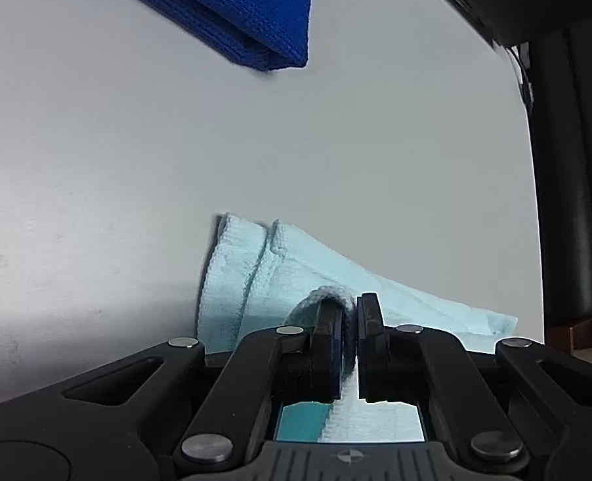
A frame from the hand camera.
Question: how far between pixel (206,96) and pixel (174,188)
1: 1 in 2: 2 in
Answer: 2

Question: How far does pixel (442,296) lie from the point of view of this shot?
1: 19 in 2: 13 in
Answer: 2

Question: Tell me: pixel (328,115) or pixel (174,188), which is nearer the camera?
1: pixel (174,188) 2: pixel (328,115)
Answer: 1

